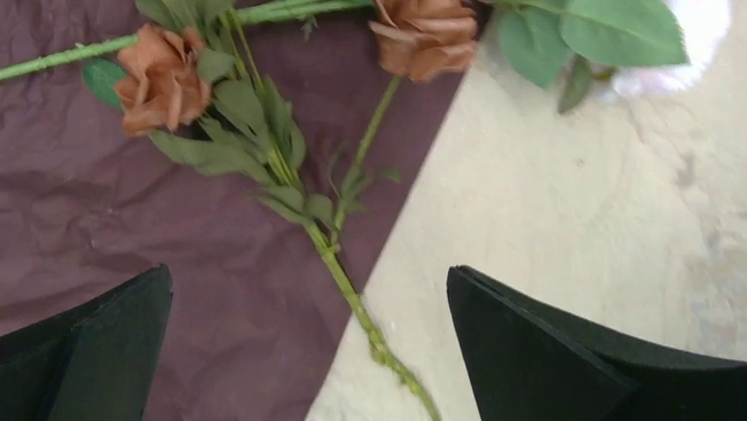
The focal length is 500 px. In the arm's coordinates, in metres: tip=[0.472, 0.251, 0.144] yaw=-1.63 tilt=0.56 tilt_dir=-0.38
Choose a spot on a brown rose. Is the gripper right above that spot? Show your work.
Brown rose: at (424, 26)
Where the gripper would land: (269, 186)
Offset right in the image ≈ 0.060 m
Offset up in the image ≈ 0.074 m
Image right, in the arm's axes = (cos(yaw), sin(yaw)) = (cos(-1.63), sin(-1.63)) = (-0.059, -0.998)
Image up, in the arm's axes = (-sin(yaw), cos(yaw)) = (0.998, -0.059)
Move = offset right × image right + offset up × image up = 0.060 × (-0.059, -0.998) + 0.074 × (0.998, -0.059) = (0.070, -0.064) m
New position = tip + move = (0.472, 0.251) + (0.070, -0.064) = (0.542, 0.187) m
Length of the move = √(0.070² + (-0.064)²) = 0.095 m
Lined up (within 0.02 m)? 0.095 ≥ 0.02, so no
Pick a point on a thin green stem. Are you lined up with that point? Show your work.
Thin green stem: at (351, 290)
Where the gripper would land: (269, 186)
Offset right in the image ≈ 0.048 m
Offset up in the image ≈ -0.069 m
Image right, in the arm's axes = (cos(yaw), sin(yaw)) = (cos(-1.63), sin(-1.63)) = (-0.059, -0.998)
Image up, in the arm's axes = (-sin(yaw), cos(yaw)) = (0.998, -0.059)
Move = offset right × image right + offset up × image up = 0.048 × (-0.059, -0.998) + (-0.069) × (0.998, -0.059) = (-0.072, -0.044) m
New position = tip + move = (0.472, 0.251) + (-0.072, -0.044) = (0.400, 0.207) m
Length of the move = √((-0.072)² + (-0.044)²) = 0.084 m
Lined up (within 0.02 m)? 0.084 ≥ 0.02, so no
